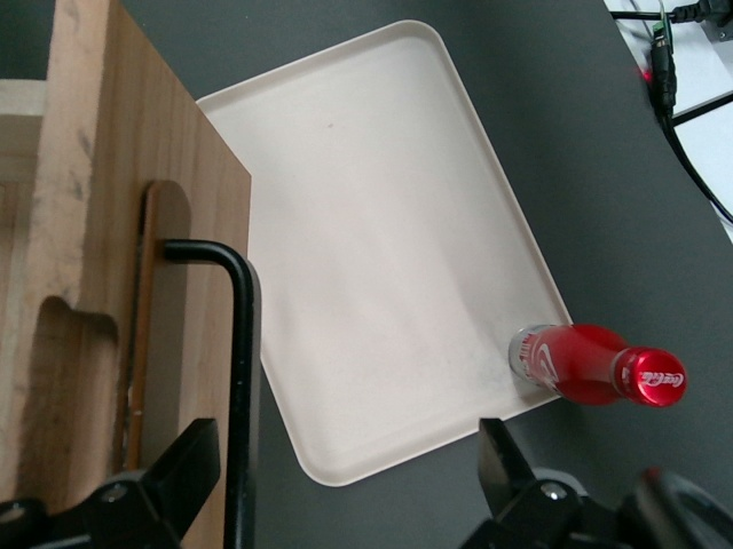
> What is the depth value of point 637,182? Answer in a sentence.
Seen from the camera, point 637,182 lies at a depth of 41.6cm.
> i need the depth for point 110,90
Answer in a sentence.
The depth of point 110,90 is 12.3cm.
> What is the Euclidean distance between point 24,432 and point 234,220? Answer in a sentence.
The straight-line distance between point 24,432 and point 234,220 is 14.8cm.
> What's the camera's distance to point 542,87? Answer in a sentence.
Point 542,87 is at a depth of 42.9cm.
> Tell me how far into the scene point 510,158 sits, measured from the camera. Answer in a sentence.
Looking through the camera, point 510,158 is about 42.3cm away.
